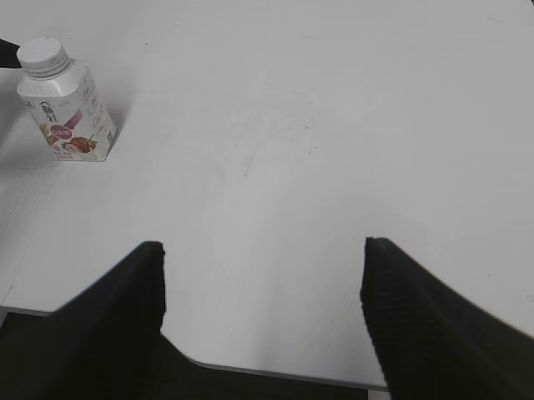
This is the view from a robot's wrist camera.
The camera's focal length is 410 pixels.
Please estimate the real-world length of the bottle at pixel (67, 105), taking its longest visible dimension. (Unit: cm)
12.6 cm
